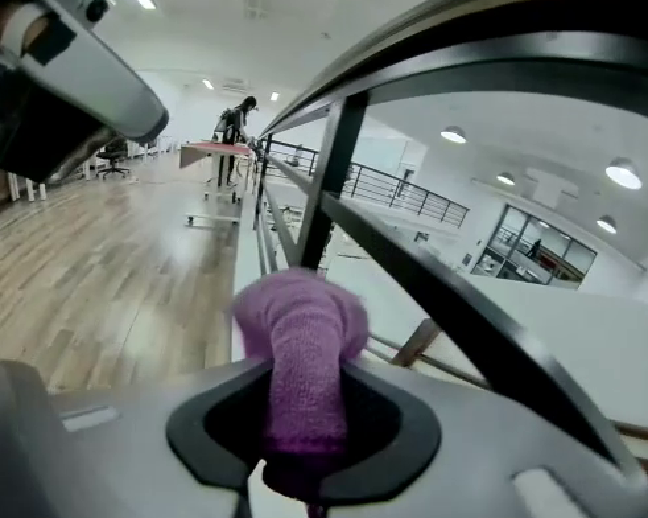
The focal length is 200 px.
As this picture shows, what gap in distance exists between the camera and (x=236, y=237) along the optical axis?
1725 millimetres

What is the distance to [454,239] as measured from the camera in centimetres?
698.4

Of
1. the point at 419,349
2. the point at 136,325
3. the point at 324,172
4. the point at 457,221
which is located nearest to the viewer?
the point at 324,172

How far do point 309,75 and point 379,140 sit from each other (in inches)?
172.57

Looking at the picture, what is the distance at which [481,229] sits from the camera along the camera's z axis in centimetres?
613.7

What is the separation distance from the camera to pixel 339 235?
5.446 meters

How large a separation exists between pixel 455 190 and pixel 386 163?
2.600m

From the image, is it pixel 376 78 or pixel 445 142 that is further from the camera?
pixel 445 142

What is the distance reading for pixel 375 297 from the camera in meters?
2.378

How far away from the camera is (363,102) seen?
248 millimetres

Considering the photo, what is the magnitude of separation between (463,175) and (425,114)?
283.7 centimetres

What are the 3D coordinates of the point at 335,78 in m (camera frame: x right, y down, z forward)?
(0.024, -0.288, 0.255)

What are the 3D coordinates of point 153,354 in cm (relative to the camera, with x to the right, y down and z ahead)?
(-70.8, 40.7, 62.0)

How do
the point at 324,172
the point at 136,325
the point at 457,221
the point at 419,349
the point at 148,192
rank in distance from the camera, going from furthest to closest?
the point at 457,221
the point at 148,192
the point at 419,349
the point at 136,325
the point at 324,172

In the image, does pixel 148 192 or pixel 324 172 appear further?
pixel 148 192

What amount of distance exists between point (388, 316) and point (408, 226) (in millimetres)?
4514

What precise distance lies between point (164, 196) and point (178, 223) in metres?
1.054

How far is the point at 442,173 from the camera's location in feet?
18.114

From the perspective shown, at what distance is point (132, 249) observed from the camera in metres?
1.113

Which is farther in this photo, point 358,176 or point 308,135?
point 308,135

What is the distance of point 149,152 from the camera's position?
428.8cm

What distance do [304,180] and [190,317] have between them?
0.892 m

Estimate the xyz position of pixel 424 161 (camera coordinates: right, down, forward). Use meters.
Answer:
(2.913, -2.776, 5.135)
